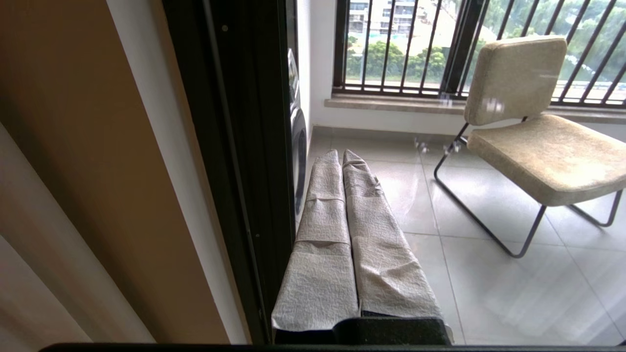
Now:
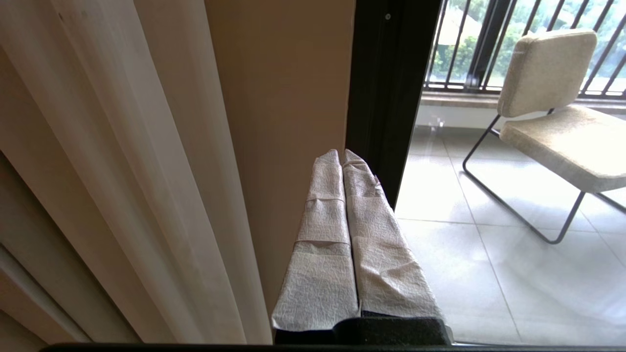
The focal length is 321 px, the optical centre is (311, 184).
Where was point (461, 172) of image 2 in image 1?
[432, 180]
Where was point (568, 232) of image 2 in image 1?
[532, 245]
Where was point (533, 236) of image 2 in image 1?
[497, 249]
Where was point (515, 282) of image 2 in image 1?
[472, 298]
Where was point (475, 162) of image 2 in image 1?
[447, 170]
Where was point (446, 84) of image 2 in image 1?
[420, 89]
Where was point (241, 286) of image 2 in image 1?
[91, 313]
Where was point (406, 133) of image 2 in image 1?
[277, 151]
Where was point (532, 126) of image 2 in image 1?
[499, 135]
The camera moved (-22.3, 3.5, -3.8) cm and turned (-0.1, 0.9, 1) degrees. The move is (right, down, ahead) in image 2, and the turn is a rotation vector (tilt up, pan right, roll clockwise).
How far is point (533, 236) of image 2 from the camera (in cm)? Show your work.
In image 1: (497, 249)
Lens distortion: small
Corrected for the turn = (497, 249) rotated by (0.1, -0.9, -1) degrees = (491, 245)
Disparity in x = 491 - 533 = -42 px
Pixels from centre = 491 - 311 = 180 px
Depth = (focal length * move right - pixels from centre * move ahead) / disparity = (321 * (-22.3) - 180 * (-3.8)) / (-42) = (-7158.3 - (-684)) / (-42) = -6474.3 / (-42) = 154.2 cm
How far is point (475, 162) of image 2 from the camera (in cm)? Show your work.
In image 1: (447, 170)
Lens distortion: small
Corrected for the turn = (447, 170) rotated by (0.1, -0.9, -1) degrees = (441, 167)
Disparity in x = 441 - 475 = -34 px
Pixels from centre = 441 - 311 = 130 px
Depth = (focal length * move right - pixels from centre * move ahead) / disparity = (321 * (-22.3) - 130 * (-3.8)) / (-34) = (-7158.3 - (-494)) / (-34) = -6664.3 / (-34) = 196.0 cm
